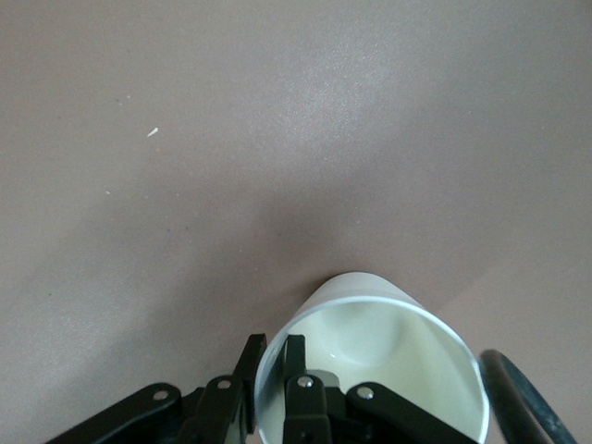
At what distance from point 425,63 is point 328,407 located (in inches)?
6.47

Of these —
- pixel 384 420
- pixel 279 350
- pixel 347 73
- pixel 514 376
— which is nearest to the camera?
pixel 384 420

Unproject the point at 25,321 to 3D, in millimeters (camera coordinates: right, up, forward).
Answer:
(-148, -53, 192)

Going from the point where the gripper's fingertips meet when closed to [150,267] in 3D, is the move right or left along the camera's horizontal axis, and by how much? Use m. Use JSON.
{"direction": "left", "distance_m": 0.068}

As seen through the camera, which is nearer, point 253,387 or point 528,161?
point 253,387

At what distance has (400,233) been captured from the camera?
0.19 metres

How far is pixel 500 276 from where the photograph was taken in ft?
0.66

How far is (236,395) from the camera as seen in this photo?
0.363 ft

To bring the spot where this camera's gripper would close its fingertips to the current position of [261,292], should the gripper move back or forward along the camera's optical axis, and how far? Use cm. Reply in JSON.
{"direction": "forward", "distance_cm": 3.2}

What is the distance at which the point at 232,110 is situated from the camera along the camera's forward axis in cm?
17.9

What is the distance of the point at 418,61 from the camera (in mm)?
180

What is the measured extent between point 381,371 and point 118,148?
18.1 cm

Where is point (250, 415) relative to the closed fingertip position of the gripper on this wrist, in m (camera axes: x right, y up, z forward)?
(-0.006, -0.008, -0.039)

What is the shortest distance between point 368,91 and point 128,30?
0.12m

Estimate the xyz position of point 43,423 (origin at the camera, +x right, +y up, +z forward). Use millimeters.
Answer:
(-145, -114, 202)

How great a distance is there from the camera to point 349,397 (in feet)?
0.36

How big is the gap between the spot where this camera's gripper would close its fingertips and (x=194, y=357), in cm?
6.1

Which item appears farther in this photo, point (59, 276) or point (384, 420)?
point (59, 276)

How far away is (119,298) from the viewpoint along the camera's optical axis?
0.19 m

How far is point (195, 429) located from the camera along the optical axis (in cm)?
8.9

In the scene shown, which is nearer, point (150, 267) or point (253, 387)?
point (253, 387)

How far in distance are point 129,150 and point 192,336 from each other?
10.5 cm

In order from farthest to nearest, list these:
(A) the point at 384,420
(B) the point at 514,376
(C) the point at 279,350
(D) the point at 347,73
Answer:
(D) the point at 347,73 > (C) the point at 279,350 > (B) the point at 514,376 > (A) the point at 384,420

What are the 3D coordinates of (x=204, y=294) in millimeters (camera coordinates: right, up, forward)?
(-51, -39, 194)

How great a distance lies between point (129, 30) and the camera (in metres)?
0.17

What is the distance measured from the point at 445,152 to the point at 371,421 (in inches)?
5.52

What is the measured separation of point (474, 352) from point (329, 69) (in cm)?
17.9
